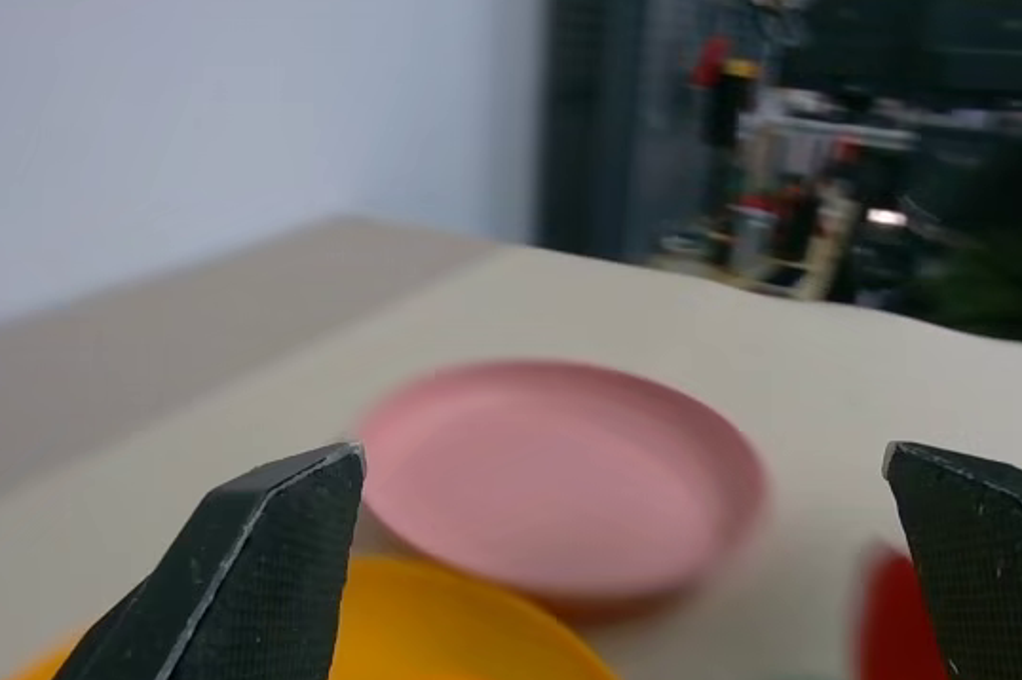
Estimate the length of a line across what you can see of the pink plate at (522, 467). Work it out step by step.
True span ~ 18.8 cm
Edge pixels: (366, 422), (745, 533)
Span in the image = sqrt((745 - 366)**2 + (533 - 422)**2) = 395 px
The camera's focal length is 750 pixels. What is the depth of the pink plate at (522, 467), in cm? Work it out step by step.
Depth = focal length * true span / span in the image = 750 * 18.8 / 395 = 35.7 cm
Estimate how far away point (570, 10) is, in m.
1.062
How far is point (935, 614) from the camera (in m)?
0.091
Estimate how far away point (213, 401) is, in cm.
42.4
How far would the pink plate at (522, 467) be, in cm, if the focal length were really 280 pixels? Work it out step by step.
Depth = focal length * true span / span in the image = 280 * 18.8 / 395 = 13.3 cm
